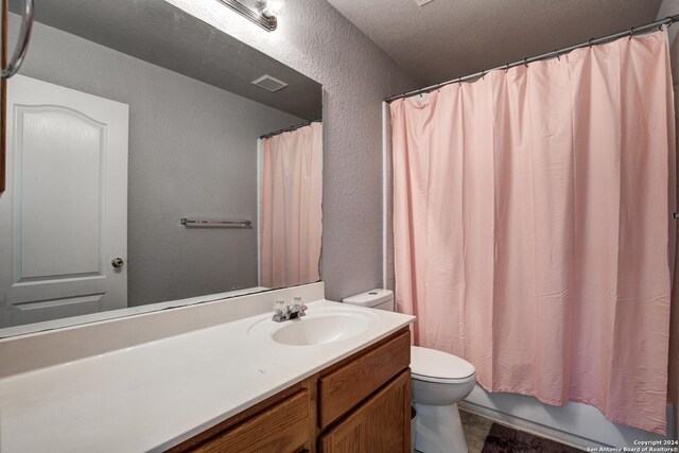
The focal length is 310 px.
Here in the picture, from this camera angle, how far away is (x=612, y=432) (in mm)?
1491

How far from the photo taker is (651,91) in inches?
53.2

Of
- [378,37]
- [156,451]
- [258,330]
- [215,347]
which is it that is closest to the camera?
[156,451]

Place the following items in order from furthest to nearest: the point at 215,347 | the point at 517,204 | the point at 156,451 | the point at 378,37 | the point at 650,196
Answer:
the point at 378,37, the point at 517,204, the point at 650,196, the point at 215,347, the point at 156,451

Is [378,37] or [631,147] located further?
[378,37]

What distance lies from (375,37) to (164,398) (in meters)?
2.14

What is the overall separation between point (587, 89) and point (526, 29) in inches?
26.8

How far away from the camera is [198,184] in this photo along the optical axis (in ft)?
3.75

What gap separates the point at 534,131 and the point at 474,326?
1.09 meters

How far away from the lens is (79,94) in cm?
88

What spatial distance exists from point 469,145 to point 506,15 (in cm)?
77

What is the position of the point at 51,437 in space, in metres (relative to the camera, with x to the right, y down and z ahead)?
(-0.49, 0.36, 0.53)

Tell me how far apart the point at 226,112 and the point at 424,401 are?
1.55 meters

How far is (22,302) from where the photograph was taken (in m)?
0.81

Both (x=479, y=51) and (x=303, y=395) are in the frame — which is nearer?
(x=303, y=395)

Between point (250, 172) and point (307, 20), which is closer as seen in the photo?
point (250, 172)

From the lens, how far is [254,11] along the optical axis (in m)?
1.28

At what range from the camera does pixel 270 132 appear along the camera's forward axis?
1.39m

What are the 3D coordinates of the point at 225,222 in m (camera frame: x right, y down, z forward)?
(-0.45, -0.02, 1.23)

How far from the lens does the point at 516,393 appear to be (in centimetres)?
168

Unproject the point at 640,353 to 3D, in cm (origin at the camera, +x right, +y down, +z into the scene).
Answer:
(132, 56, 138)

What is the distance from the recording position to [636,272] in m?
1.38

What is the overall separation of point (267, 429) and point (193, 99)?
42.6 inches
